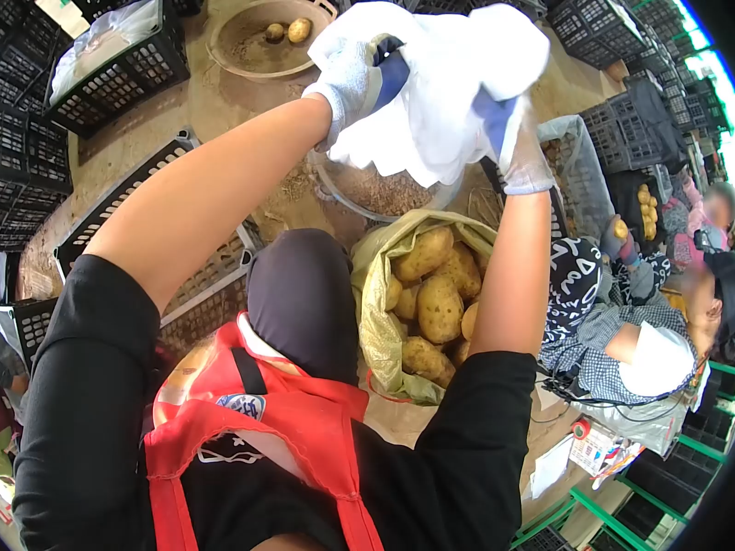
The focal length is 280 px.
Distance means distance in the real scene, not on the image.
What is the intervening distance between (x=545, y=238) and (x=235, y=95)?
89.2 cm

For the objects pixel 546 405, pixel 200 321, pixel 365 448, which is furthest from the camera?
pixel 546 405

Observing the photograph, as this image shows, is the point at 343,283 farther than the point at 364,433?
Yes

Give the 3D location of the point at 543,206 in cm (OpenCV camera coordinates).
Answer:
(19.3, -7.2, 25.9)

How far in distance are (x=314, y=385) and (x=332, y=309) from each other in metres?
0.126

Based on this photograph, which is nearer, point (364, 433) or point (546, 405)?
point (364, 433)

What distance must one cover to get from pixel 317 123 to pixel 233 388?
366 millimetres

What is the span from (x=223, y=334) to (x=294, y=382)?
0.650 feet

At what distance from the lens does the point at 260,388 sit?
1.175 ft

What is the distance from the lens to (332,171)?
0.645m

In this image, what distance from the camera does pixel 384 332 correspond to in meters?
0.374

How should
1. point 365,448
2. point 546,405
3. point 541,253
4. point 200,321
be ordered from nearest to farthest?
point 365,448 < point 541,253 < point 200,321 < point 546,405

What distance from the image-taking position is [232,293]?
723mm

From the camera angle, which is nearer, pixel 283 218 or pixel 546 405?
pixel 283 218

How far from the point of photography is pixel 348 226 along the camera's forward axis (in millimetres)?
798

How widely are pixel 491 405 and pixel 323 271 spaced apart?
25.5cm

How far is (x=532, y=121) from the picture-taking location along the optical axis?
23.7cm

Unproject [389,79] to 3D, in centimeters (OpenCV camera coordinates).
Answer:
(2.5, -18.0, 21.6)

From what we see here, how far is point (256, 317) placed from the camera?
16.20 inches

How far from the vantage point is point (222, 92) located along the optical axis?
668 mm

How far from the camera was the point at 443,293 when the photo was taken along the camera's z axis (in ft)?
1.343

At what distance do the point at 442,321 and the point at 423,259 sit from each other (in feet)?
0.319

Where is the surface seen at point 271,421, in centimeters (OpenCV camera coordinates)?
(-9.6, 15.3, 25.4)
